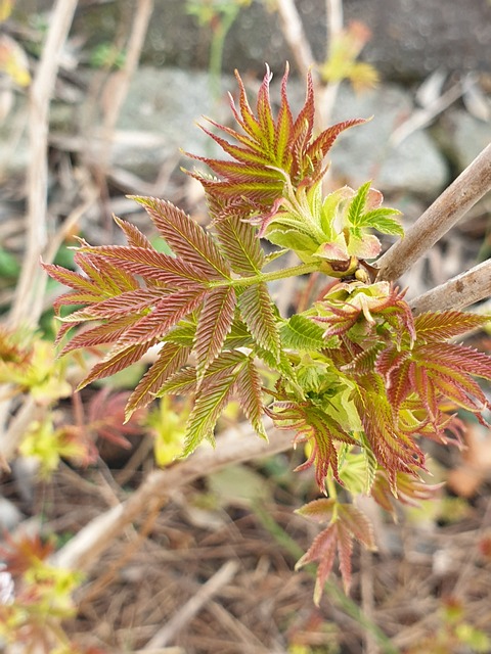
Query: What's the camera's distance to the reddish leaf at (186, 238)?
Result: 308 mm
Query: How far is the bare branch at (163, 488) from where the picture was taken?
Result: 498 mm
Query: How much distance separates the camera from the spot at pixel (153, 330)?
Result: 288 mm
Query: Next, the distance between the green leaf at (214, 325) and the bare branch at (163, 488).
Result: 219 mm
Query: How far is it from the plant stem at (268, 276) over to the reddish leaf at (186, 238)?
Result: 29 mm
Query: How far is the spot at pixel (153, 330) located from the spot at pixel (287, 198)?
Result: 57 mm
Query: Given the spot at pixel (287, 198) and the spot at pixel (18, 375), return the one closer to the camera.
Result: the spot at pixel (287, 198)
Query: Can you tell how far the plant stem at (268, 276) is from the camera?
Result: 301 mm
